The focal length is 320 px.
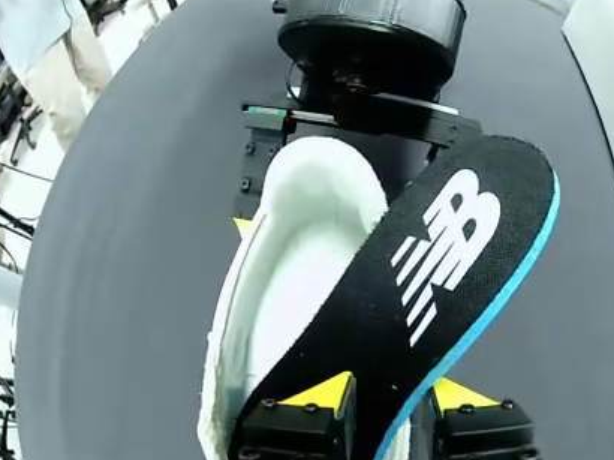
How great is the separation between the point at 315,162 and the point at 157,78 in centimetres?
36.4

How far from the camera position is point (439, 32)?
7.9 cm

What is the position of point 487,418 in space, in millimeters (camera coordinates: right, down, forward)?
(47, 52, 64)

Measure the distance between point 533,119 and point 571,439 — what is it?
0.289 meters

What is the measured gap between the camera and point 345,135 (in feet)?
0.829

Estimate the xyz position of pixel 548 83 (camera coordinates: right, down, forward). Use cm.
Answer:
(25.5, -17.9, 24.9)

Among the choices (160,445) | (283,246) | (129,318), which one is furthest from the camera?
(129,318)

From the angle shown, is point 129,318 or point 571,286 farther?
point 129,318

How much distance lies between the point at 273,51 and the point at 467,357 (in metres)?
0.357

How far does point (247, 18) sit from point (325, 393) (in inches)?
18.23

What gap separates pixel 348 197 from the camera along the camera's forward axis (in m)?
0.123

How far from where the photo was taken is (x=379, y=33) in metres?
0.080

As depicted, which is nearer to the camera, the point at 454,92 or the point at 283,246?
the point at 283,246

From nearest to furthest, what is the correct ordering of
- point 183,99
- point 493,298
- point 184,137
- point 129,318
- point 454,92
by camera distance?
point 493,298
point 129,318
point 454,92
point 184,137
point 183,99

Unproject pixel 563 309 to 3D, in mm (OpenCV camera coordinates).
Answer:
(182, 56, 165)

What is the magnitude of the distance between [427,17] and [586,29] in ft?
1.298

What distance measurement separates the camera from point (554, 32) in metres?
0.290

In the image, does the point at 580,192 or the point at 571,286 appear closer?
the point at 571,286

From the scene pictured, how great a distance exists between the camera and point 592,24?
0.679 feet

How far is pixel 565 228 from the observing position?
0.615ft

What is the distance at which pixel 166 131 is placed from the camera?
30.1cm

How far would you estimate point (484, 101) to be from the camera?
248 millimetres

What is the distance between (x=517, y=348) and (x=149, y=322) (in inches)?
10.85
